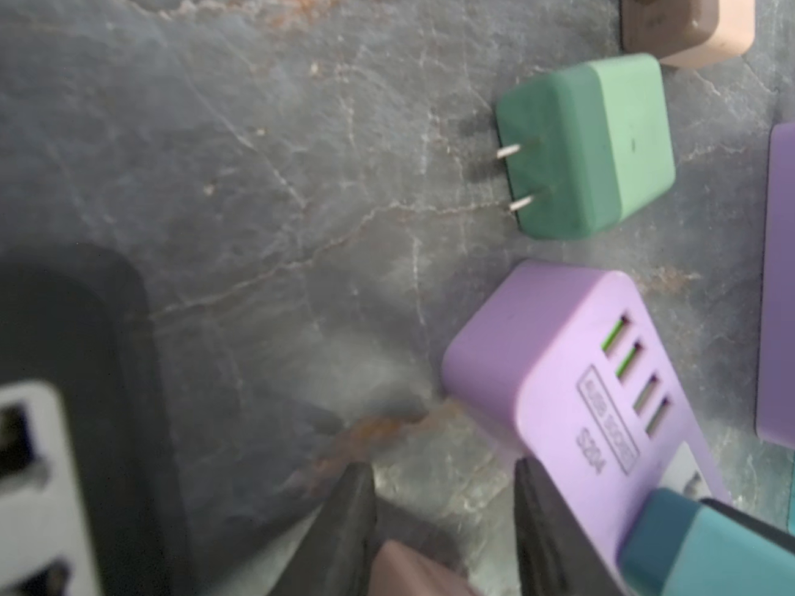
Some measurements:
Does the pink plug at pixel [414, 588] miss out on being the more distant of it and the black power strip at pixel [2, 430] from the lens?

no

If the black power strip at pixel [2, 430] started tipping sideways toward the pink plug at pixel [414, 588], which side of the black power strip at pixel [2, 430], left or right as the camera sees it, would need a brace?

right

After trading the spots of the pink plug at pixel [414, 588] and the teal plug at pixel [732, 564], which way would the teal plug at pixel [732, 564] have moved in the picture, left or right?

left

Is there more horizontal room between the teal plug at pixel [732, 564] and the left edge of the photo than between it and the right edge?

yes

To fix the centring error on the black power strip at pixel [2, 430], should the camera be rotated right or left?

left

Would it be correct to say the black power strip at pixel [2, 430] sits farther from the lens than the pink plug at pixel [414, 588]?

no

